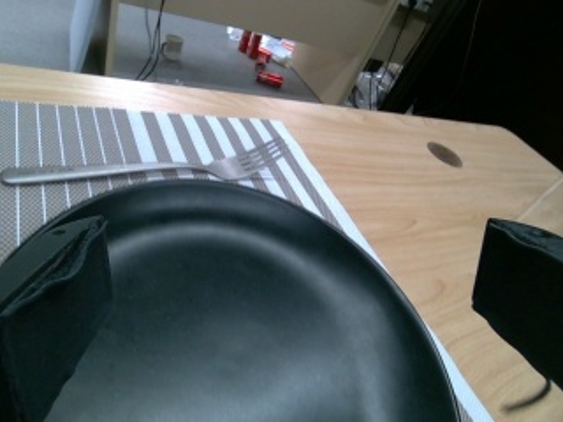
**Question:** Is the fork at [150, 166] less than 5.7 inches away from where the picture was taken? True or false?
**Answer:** false

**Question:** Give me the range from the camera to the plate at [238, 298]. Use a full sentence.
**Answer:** The estimated depth of the plate at [238, 298] from the camera is 8.1 inches.

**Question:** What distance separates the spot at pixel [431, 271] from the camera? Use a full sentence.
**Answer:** Seen from the camera, the spot at pixel [431, 271] lies at a depth of 11.9 inches.

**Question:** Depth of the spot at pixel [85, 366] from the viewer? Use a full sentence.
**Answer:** The distance between the lens and the spot at pixel [85, 366] is 5.9 inches.

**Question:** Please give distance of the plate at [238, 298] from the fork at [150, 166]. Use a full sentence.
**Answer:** The real-world distance between the plate at [238, 298] and the fork at [150, 166] is approximately 4.5 inches.

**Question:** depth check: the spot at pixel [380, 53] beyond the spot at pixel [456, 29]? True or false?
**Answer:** true

